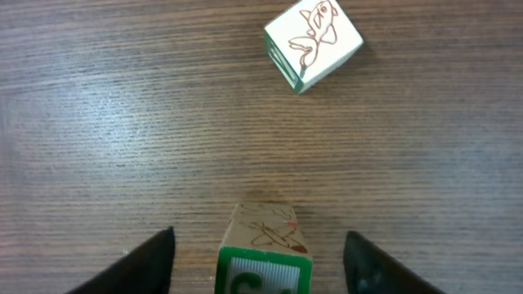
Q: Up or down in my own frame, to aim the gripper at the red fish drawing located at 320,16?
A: up
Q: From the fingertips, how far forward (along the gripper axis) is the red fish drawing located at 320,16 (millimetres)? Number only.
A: 50
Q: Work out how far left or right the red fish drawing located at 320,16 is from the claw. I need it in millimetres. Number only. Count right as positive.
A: +25
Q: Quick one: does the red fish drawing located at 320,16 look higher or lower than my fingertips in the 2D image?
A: higher
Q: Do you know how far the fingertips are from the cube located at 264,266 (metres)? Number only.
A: 0.012
